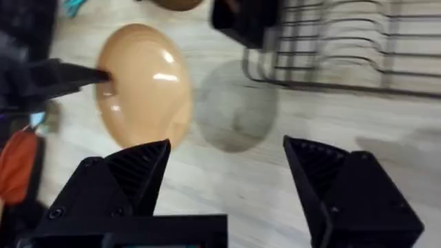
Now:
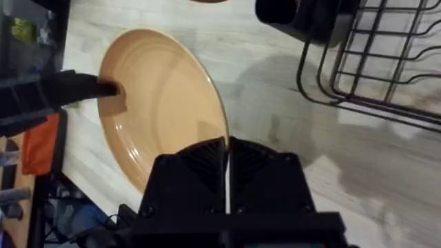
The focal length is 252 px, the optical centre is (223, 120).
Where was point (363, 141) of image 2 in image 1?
[299, 115]
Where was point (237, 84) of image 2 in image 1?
[204, 89]
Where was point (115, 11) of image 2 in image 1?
[96, 44]
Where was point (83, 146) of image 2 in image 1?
[62, 168]
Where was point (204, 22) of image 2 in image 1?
[175, 45]
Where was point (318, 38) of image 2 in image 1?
[255, 42]
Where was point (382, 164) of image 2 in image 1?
[314, 130]
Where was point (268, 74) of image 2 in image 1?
[227, 78]
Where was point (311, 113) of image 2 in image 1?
[261, 101]
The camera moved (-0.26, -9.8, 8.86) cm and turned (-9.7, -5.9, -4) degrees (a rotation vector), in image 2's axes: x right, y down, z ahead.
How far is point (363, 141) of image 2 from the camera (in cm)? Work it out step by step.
Match in image 1: (299, 115)
Lens distortion: small
Corrected for the turn = (299, 115) rotated by (9.7, 5.9, 4) degrees = (332, 77)
Parallax in y = 77 - 141 = -64 px
Pixels from centre = 77 - 120 = -43 px
Depth = (focal length × move down - pixels from centre × move ahead) / parallax = (252 × (-9.8) - (-43) × 8.86) / (-64) = (-2469.6 - (-380.98)) / (-64) = -2088.62 / (-64) = 32.6 cm
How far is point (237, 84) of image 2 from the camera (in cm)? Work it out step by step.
Match in image 1: (204, 89)
Lens distortion: small
Corrected for the turn = (204, 89) rotated by (9.7, 5.9, 4) degrees = (234, 44)
Parallax in y = 44 - 84 = -40 px
Pixels from centre = 44 - 120 = -76 px
Depth = (focal length × move down - pixels from centre × move ahead) / parallax = (252 × (-9.8) - (-76) × 8.86) / (-40) = (-2469.6 - (-673.36)) / (-40) = -1796.24 / (-40) = 44.9 cm
